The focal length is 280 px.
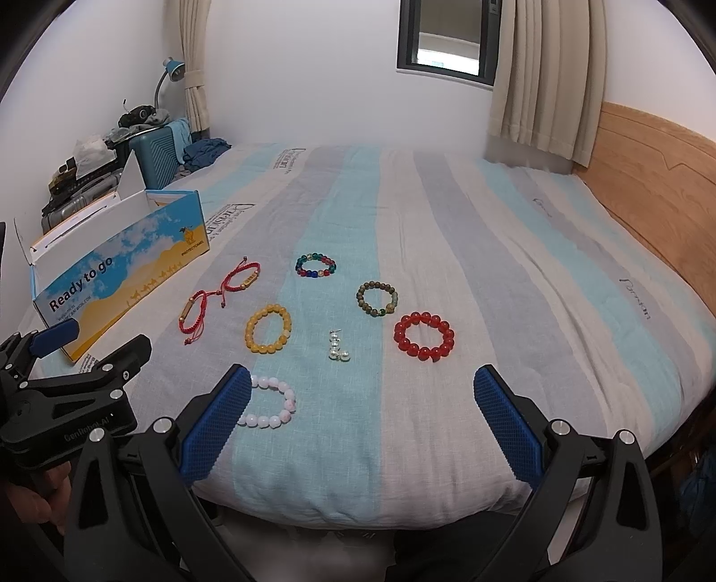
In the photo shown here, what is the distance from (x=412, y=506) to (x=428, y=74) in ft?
4.76

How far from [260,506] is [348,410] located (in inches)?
5.15

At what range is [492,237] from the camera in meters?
0.58

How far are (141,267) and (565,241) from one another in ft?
3.20

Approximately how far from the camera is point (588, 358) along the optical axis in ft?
0.98

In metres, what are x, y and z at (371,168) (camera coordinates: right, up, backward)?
(0.025, 0.459, -0.961)

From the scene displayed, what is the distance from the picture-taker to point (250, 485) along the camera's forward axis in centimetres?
18.2

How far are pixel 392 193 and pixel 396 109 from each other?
0.64 metres

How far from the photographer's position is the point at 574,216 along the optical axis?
2.696ft

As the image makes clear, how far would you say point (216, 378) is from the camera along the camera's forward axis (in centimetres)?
26.0

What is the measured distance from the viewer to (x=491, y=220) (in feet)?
2.24

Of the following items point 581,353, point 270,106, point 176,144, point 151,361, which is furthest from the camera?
point 270,106

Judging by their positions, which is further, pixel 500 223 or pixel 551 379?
pixel 500 223

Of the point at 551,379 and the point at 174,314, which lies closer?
the point at 551,379

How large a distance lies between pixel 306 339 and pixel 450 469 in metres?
0.22

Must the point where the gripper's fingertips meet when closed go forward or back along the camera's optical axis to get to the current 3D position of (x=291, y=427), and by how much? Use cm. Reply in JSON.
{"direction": "forward", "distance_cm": 10.3}

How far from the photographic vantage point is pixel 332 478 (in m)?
0.20

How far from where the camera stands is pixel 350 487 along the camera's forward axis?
0.642ft

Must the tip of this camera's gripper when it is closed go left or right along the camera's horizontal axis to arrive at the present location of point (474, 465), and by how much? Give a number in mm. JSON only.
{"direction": "right", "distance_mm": 101}

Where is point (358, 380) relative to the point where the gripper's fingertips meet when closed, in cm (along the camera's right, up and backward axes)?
(-0.8, -5.7, -15.1)

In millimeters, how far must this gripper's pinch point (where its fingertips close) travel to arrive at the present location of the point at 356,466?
142

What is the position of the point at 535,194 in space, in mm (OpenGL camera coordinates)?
(712, 402, -943)

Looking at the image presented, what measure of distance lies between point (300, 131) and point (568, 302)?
1.28m

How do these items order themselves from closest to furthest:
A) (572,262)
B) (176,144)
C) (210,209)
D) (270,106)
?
(572,262) → (210,209) → (176,144) → (270,106)

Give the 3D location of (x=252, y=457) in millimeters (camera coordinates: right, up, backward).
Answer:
(-102, -150, -202)

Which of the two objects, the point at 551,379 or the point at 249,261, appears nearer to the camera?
the point at 551,379

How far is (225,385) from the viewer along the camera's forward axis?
8.8cm
